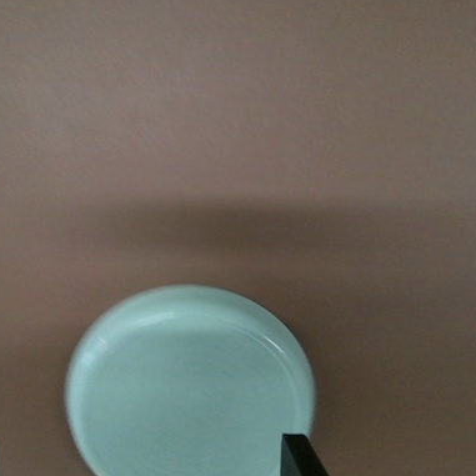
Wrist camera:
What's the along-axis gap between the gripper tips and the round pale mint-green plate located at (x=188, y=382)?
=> That'd be 18 centimetres.
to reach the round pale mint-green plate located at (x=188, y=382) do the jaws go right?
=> Yep
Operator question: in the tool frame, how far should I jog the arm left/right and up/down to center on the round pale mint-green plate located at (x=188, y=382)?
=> Move 2 centimetres right and 4 centimetres down.
